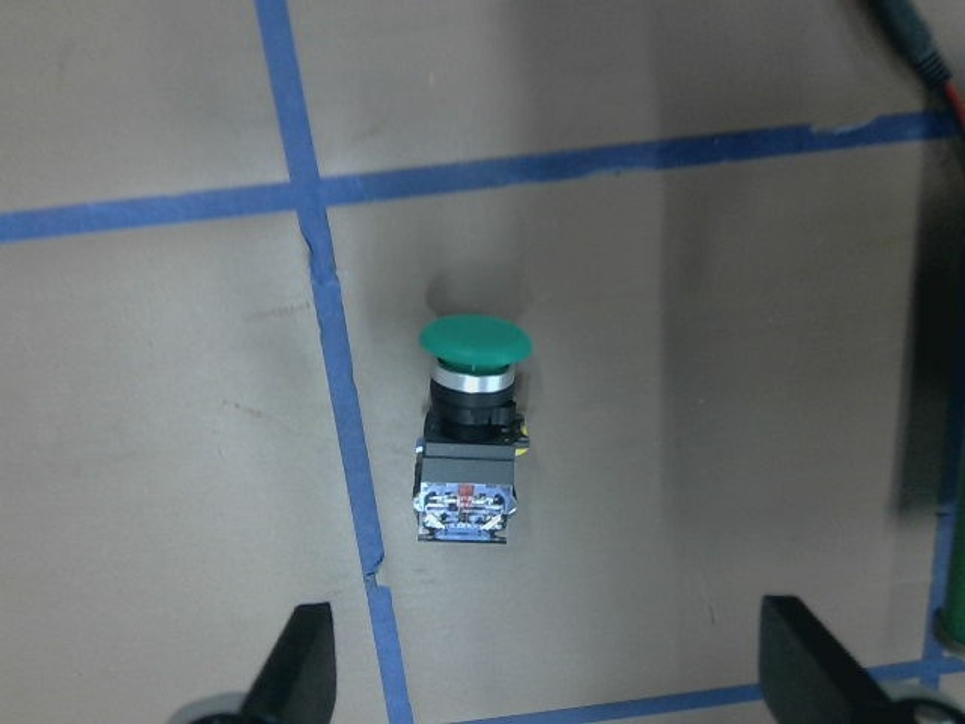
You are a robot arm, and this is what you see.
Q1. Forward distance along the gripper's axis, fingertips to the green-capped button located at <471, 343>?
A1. Still 77 millimetres.

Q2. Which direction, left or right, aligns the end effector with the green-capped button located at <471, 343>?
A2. I'd say left.

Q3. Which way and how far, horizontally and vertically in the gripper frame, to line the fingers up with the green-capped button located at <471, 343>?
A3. Move 18 millimetres to the left and 56 millimetres up.

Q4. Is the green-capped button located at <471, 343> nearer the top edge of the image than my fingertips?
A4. Yes.

